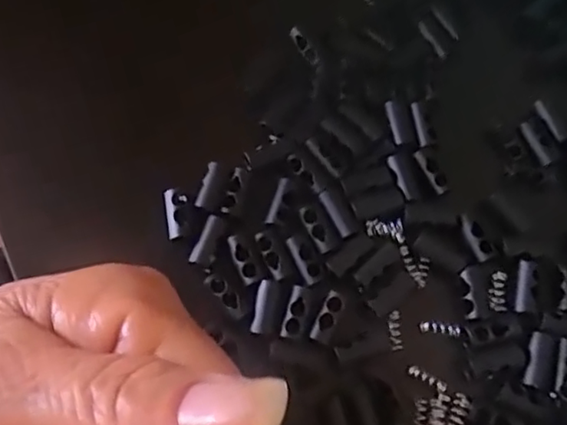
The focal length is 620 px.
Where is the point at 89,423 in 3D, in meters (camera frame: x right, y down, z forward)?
(-0.037, 0.040, 0.116)

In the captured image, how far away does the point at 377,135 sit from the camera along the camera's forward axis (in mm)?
225

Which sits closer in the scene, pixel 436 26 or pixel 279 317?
pixel 279 317

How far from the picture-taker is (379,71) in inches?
9.30

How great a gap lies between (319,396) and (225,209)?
6.9 centimetres

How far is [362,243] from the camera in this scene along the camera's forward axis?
0.214 metres

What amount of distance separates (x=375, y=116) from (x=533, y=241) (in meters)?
0.071

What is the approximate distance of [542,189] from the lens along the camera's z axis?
226mm

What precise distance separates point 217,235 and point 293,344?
1.74 inches

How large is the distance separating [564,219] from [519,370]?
5.7 centimetres

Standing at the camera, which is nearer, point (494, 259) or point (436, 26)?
point (494, 259)

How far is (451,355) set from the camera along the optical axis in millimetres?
211

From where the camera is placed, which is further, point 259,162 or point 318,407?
point 259,162

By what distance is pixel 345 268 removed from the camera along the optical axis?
8.25 inches

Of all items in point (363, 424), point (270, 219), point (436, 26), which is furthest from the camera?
point (436, 26)

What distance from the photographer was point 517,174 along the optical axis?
227 millimetres

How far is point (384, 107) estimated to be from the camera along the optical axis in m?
0.229

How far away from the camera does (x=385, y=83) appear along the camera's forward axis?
23.4 cm

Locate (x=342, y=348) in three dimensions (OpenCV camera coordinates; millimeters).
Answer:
(19, 44, 201)

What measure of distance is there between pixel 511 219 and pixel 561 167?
3.0cm

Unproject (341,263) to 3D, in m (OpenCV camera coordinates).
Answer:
(0.019, 0.017, 0.210)

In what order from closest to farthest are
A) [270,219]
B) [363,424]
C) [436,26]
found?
[363,424] → [270,219] → [436,26]

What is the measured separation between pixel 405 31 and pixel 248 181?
9.0 cm
